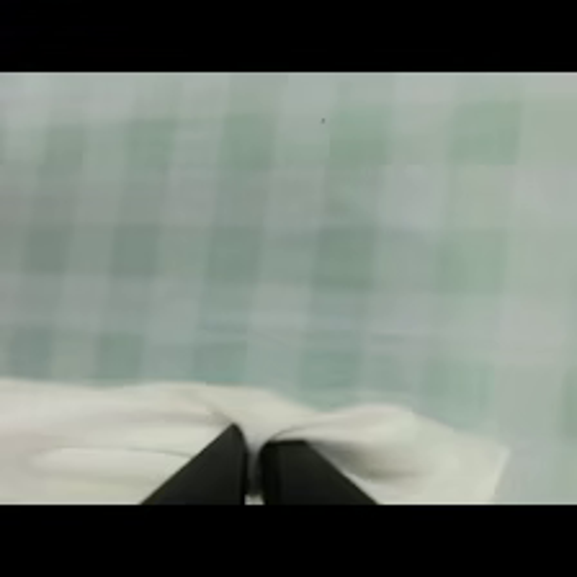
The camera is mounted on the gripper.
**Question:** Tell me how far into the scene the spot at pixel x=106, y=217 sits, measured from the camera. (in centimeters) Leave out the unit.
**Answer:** 45.2

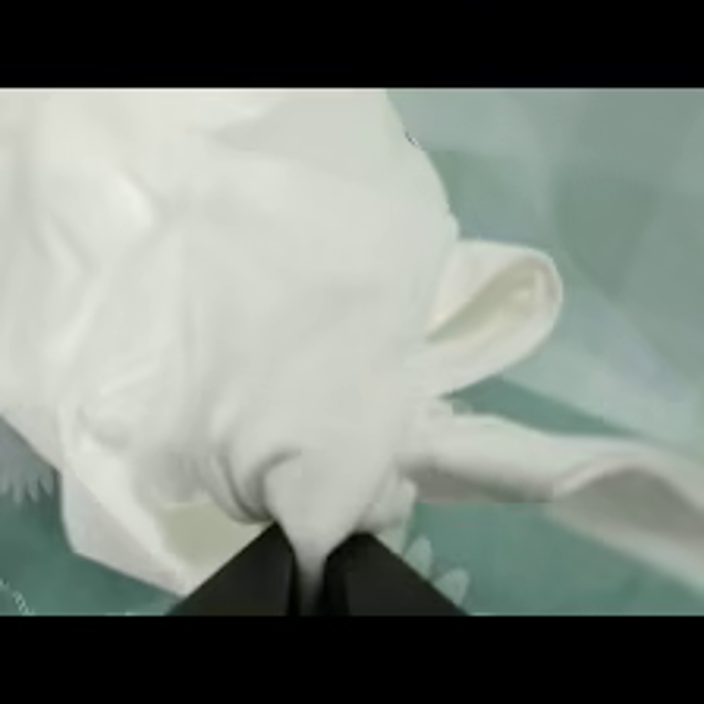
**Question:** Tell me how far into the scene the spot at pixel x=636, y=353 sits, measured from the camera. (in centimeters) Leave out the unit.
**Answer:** 25.9

